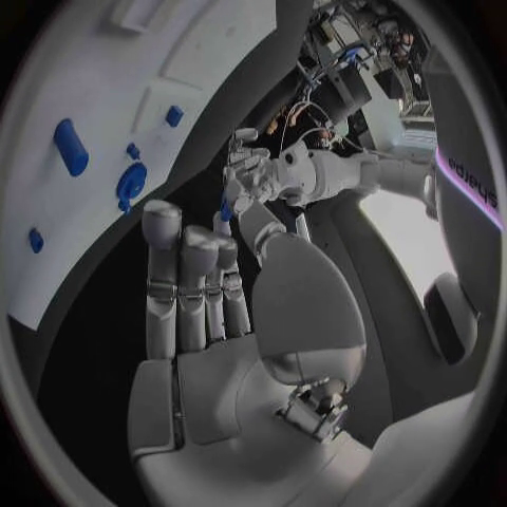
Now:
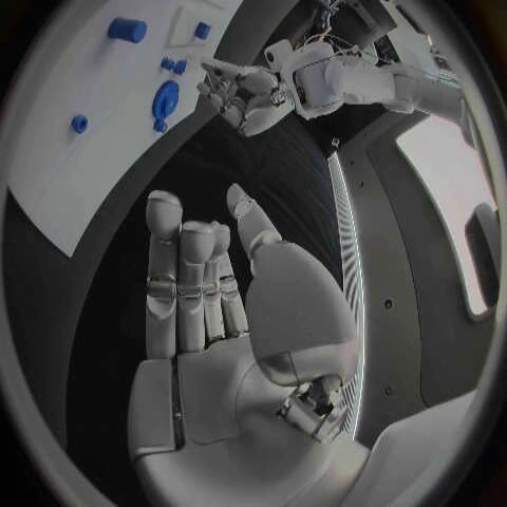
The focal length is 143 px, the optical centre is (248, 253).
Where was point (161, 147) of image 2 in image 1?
[126, 217]
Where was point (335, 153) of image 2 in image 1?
[302, 215]
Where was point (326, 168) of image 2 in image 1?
[294, 228]
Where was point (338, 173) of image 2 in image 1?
[304, 234]
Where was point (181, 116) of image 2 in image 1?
[149, 189]
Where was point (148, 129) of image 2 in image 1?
[111, 209]
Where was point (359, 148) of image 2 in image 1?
[325, 211]
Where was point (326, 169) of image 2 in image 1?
[293, 230]
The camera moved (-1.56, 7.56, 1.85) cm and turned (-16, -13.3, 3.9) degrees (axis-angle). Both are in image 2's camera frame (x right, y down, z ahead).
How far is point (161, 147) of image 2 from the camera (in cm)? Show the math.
In image 1: (126, 217)
Lens distortion: too large to triangulate
Depth by eye ≈ 26.0 cm
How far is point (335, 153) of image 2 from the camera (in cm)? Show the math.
In image 1: (302, 215)
Lens distortion: too large to triangulate
Depth by eye ≈ 196.0 cm
